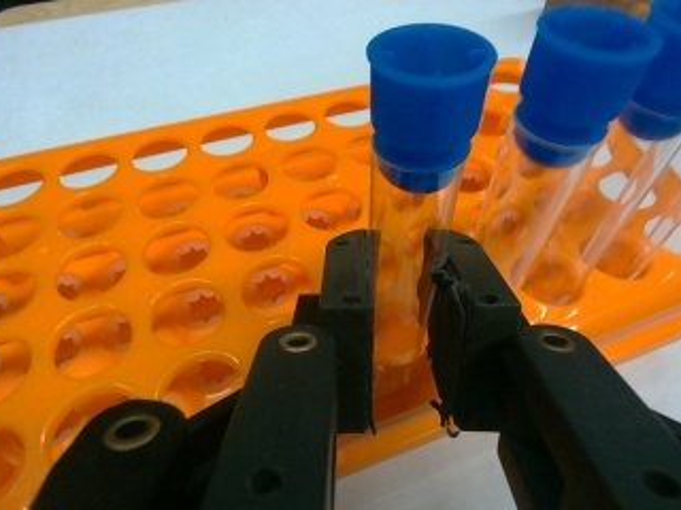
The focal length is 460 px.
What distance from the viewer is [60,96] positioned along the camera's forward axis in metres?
0.272

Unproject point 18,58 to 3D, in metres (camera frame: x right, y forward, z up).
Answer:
(-0.207, 0.302, 0.127)

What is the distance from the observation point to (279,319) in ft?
0.377

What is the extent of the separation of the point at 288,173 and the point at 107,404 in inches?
3.30

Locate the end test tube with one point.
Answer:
[413, 228]

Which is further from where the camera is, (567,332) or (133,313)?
(133,313)

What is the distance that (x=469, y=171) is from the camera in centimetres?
15.1

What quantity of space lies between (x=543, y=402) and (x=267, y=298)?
0.077 m

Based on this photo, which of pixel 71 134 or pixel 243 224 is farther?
pixel 71 134

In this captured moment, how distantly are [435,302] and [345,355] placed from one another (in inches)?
0.77

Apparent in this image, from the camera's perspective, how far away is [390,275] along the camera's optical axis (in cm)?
8.1

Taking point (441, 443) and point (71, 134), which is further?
point (71, 134)

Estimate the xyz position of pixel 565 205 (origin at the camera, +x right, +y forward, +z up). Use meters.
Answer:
(0.040, 0.081, 0.009)

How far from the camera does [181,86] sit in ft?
0.909

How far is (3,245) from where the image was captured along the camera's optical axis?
0.139 m

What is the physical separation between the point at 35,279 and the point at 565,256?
5.29 inches

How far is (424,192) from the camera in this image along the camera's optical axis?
66 millimetres

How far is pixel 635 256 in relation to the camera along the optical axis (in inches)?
4.55
